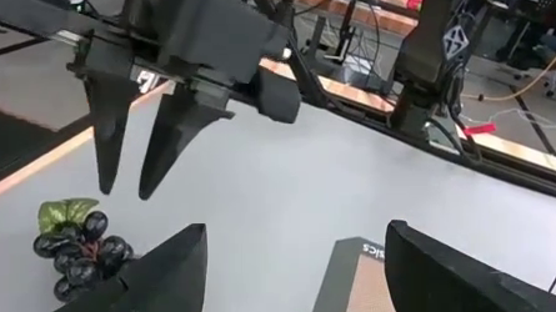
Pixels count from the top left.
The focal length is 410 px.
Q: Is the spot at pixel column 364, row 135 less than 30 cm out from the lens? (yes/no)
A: No.
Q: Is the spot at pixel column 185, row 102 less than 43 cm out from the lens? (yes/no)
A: Yes.
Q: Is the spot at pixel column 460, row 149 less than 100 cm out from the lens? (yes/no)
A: Yes.
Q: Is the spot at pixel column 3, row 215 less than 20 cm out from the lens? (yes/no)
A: No.
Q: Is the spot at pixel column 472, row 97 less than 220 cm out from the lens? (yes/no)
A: No.
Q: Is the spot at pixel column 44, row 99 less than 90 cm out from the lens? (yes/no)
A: No.
